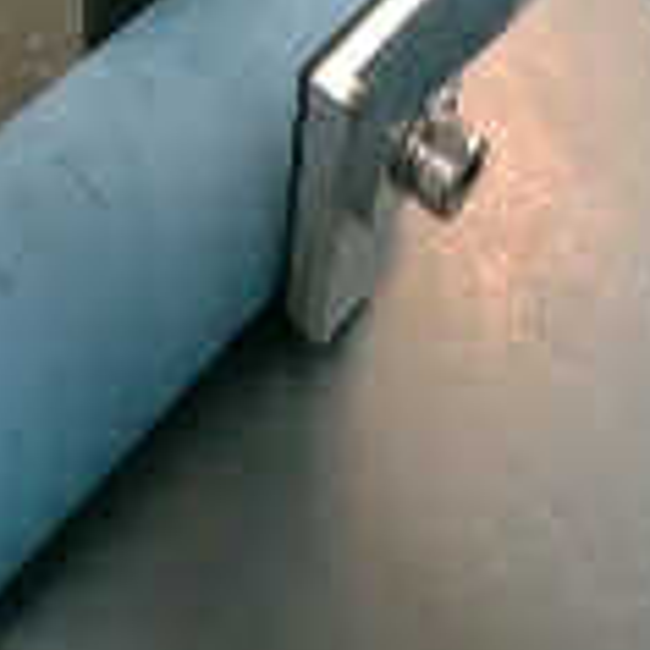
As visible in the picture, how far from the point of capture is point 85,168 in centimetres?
12.6

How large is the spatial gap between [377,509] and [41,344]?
53 millimetres

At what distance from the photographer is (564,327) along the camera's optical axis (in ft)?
0.497

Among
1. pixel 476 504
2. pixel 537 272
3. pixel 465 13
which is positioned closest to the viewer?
pixel 465 13

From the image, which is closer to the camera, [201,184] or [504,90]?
[201,184]

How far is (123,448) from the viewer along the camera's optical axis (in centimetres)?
12.4

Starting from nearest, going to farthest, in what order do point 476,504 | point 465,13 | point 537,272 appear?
1. point 465,13
2. point 476,504
3. point 537,272

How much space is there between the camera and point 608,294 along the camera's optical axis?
156mm

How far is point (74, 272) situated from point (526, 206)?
84mm

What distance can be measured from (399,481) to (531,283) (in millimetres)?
39

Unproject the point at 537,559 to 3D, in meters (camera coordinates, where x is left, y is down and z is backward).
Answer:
(-0.030, 0.026, -0.132)

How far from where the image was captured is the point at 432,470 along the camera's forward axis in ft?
0.446

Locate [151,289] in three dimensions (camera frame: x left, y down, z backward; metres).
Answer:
(0.026, -0.004, -0.127)

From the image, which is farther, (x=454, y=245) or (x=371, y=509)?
(x=454, y=245)

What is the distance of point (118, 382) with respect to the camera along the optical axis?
124mm

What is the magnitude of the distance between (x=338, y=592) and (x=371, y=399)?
0.026 metres

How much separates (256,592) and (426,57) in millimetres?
60

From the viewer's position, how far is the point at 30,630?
115 mm

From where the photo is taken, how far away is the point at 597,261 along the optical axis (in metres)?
0.159

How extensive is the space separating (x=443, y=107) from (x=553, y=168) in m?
0.047

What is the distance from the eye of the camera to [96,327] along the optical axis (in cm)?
12.1

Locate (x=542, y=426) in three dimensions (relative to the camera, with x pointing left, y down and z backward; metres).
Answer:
(-0.034, 0.012, -0.142)

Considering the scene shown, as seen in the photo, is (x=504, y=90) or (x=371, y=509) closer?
(x=371, y=509)
